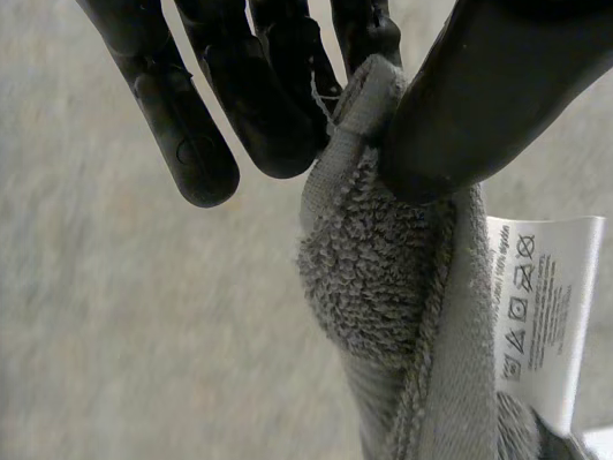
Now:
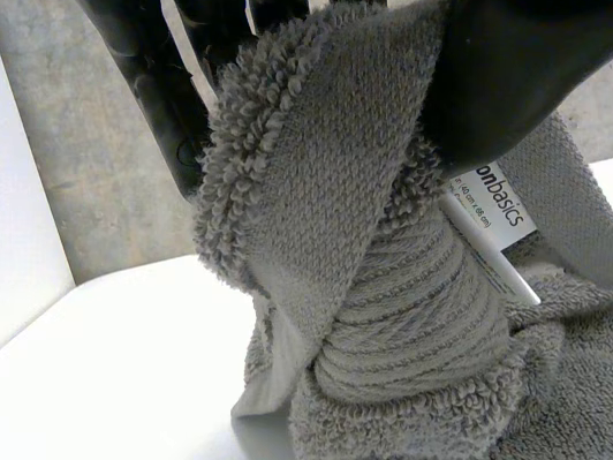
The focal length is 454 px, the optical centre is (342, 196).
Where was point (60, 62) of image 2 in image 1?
[40, 303]
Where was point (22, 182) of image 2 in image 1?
out of view
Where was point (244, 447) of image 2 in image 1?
out of view
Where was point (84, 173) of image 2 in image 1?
[35, 422]
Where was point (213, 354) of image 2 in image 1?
out of view
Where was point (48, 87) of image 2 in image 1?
[21, 327]
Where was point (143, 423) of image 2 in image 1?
out of view
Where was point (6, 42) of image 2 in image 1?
out of view
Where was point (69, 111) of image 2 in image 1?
[37, 353]
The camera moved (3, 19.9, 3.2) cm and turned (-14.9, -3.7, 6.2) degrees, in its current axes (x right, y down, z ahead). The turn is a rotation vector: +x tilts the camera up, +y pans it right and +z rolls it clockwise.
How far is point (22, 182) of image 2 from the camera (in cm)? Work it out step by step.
Match in image 1: out of view, so can't triangulate
Depth by eye ≈ 55.9 cm
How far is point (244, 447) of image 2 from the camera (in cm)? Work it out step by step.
Match in image 1: out of view, so can't triangulate
Depth by eye ≈ 23.3 cm
